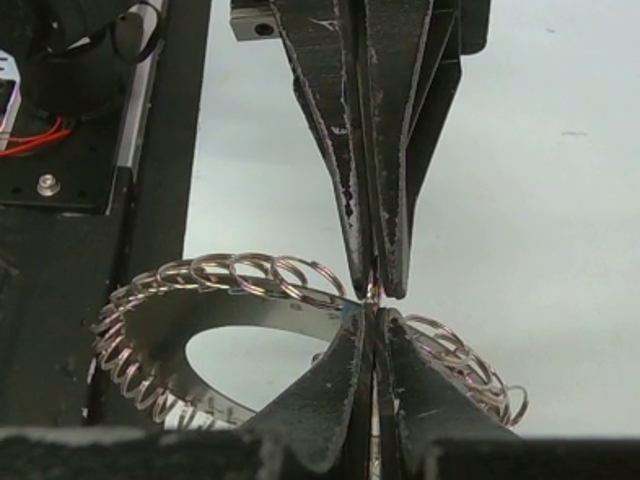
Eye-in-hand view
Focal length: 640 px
Guess how far point (585, 407) is from the lens.
[a] 0.39 m
[b] 0.20 m
[c] 0.78 m
Answer:
[a] 0.39 m
Camera-to-point (495, 223) range?
[a] 0.90 m
[b] 0.47 m
Answer:
[b] 0.47 m
For this photo, is point (350, 215) or point (235, 350) closer to the camera?
[a] point (235, 350)
[b] point (350, 215)
Answer:
[b] point (350, 215)
Distance from camera to point (210, 349): does it exceed 0.2 m?
[a] No
[b] Yes
Answer:
[b] Yes
is the camera less than 0.7 m away from point (95, 370)
[a] No
[b] Yes
Answer:
[b] Yes
